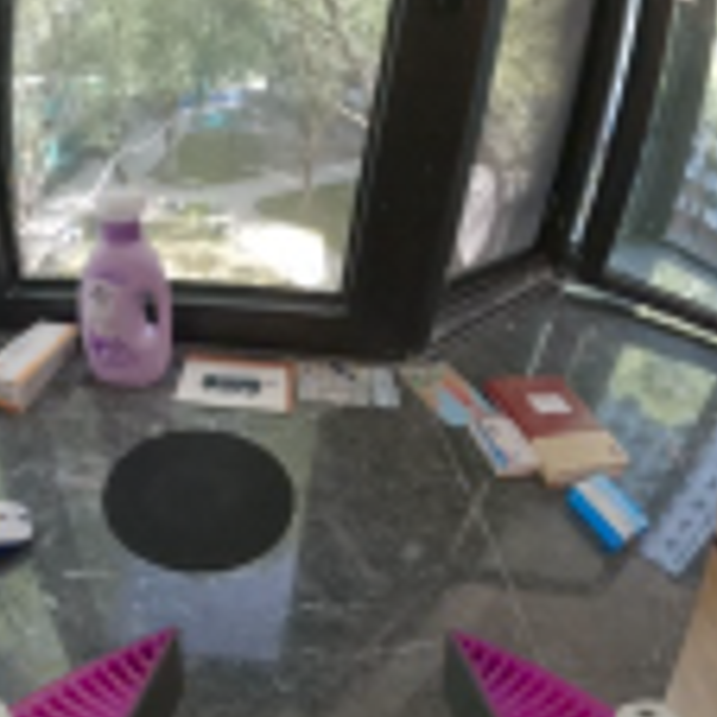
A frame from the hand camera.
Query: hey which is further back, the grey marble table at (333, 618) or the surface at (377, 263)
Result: I'd go with the surface at (377, 263).
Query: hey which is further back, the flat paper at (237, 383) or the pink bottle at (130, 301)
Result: I'd go with the flat paper.
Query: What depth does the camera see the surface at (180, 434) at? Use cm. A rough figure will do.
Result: About 67 cm.
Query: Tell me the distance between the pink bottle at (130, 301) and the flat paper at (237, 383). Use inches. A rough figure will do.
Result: Roughly 8 in.
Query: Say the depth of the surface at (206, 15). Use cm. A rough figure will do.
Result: Its depth is about 62 cm.
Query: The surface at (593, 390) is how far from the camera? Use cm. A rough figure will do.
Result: 96 cm or so.
